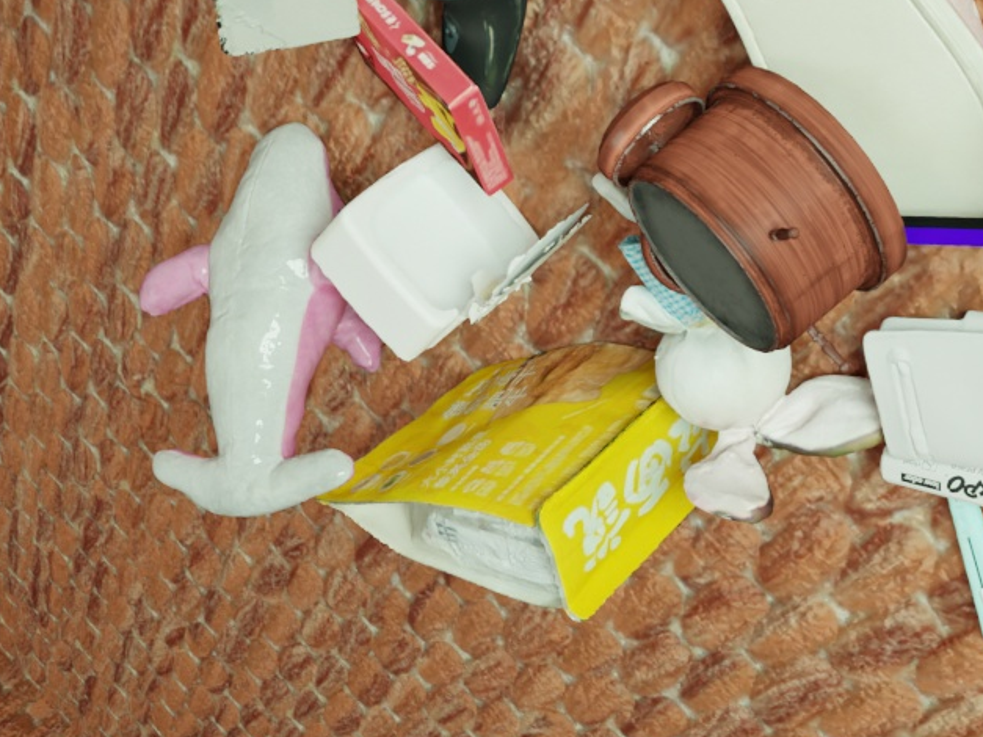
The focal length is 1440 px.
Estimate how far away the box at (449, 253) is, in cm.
83.6
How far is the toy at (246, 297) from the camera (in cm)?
95.6
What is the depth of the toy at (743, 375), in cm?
77.2
